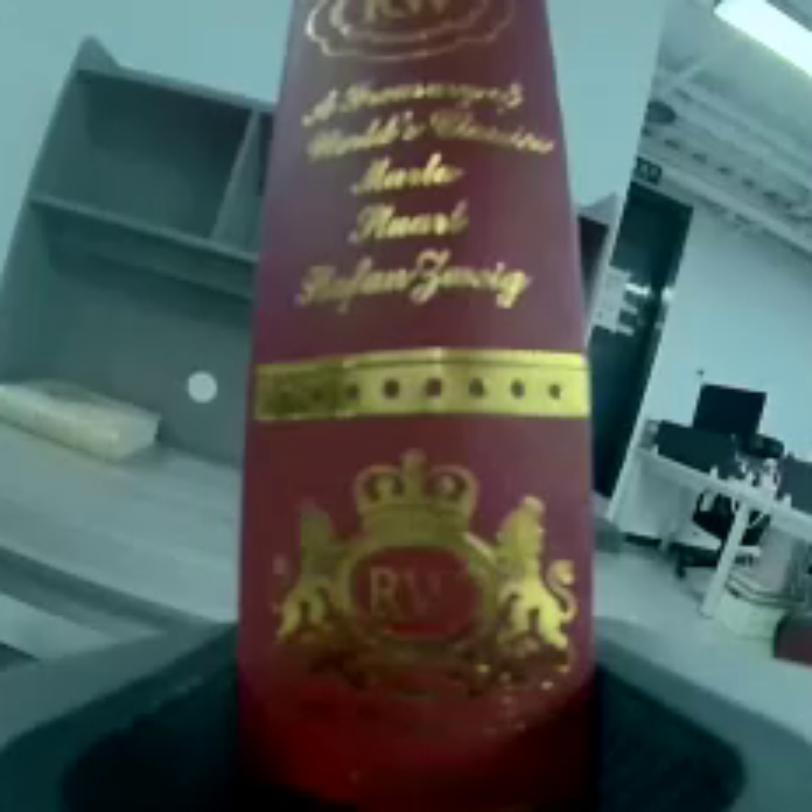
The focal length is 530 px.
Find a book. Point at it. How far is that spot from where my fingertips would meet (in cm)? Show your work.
Where the fingertips would meet: at (448, 607), depth ≈ 11.0 cm
Book: at (414, 348), depth ≈ 7.4 cm
Ahead = object depth - fingertip depth = 7.4 - 11.0 = -3.6 cm
Right of the fingertips ≈ -0.8 cm
Down from the fingertips ≈ -5.6 cm
Distance = sqrt(ahead^2 + right^2 + down^2) = sqrt((-3.6)^2 + (-0.8)^2 + (-5.6)^2) = 6.7 cm
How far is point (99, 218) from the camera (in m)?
0.688
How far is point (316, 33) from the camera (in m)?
0.093
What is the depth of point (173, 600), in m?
0.417
